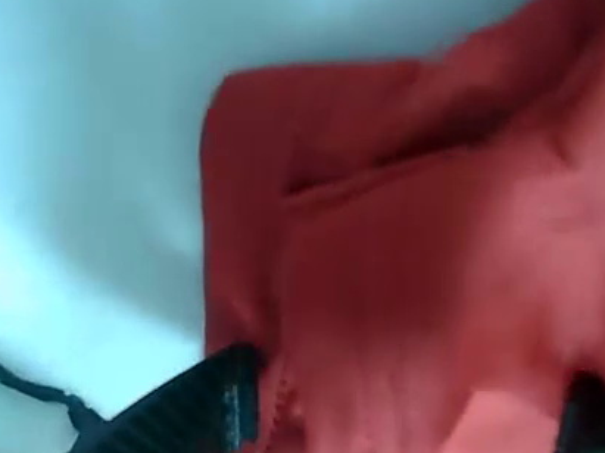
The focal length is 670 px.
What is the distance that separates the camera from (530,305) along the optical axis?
0.121m

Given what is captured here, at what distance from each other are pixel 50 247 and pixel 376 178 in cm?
6.2

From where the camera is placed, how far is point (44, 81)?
0.352 ft

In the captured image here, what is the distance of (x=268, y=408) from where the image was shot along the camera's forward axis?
0.433 feet

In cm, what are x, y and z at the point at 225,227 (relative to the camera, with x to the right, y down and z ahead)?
(-1.4, 0.0, 12.1)

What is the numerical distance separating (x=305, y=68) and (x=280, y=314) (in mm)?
46

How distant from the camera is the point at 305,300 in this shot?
0.124 meters

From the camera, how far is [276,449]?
0.134 meters

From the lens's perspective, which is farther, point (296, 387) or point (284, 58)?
point (296, 387)

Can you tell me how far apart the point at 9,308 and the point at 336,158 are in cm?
7.4

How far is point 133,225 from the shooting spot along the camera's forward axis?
12.0 centimetres

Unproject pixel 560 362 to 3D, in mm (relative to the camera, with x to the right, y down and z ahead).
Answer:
(47, 25, 124)

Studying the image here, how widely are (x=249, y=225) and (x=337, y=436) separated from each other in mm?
45

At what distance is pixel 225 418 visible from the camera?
117 mm

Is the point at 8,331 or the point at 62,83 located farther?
the point at 8,331

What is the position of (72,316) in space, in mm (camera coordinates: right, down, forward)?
(-47, 18, 133)

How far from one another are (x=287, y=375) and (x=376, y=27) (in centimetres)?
6.6

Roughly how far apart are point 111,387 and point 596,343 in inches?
3.83

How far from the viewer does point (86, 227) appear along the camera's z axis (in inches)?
4.77

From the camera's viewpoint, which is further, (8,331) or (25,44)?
(8,331)

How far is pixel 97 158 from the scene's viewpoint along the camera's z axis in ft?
0.373
